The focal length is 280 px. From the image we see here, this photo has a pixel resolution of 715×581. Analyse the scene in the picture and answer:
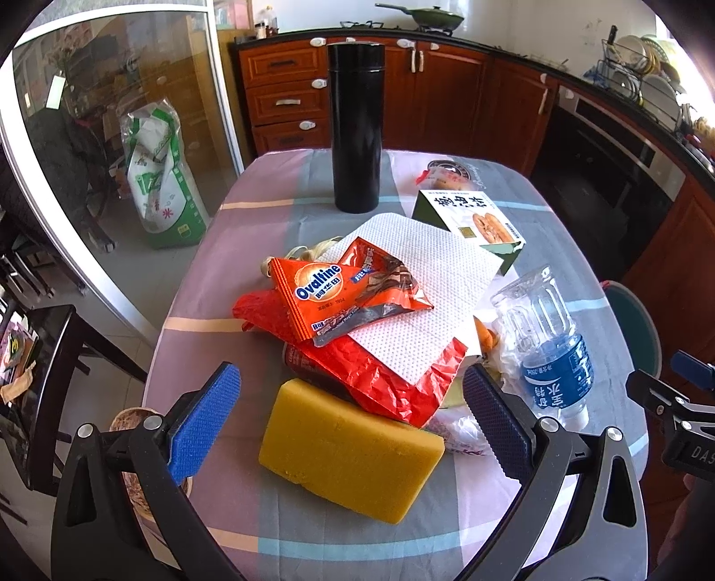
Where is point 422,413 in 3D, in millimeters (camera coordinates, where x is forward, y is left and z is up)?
(156, -45, -77)

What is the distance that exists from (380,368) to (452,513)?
0.14 m

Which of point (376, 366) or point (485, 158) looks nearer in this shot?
point (376, 366)

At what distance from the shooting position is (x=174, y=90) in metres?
0.65

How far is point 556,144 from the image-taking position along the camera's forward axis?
0.68 metres

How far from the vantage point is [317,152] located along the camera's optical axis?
1.590ft

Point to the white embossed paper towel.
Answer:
[428, 286]

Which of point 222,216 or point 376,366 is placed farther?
point 222,216

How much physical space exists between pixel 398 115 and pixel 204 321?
1336mm

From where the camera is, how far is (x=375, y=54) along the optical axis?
0.21 m

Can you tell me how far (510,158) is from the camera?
1.01 m

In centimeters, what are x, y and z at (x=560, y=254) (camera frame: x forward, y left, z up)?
(32.1, -31.4, 5.4)

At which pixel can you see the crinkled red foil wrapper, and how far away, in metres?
[393, 380], 0.161 metres

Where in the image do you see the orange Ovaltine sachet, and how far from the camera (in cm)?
(322,294), 17.6 cm

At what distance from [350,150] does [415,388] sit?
269 millimetres

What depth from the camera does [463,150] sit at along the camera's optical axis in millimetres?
1307

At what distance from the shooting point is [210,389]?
8.4 cm

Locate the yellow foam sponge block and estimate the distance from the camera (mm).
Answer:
(352, 460), 147 mm

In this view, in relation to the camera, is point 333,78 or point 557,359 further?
point 333,78

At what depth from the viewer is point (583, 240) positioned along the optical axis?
65.0 centimetres

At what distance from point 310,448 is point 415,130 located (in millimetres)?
1465
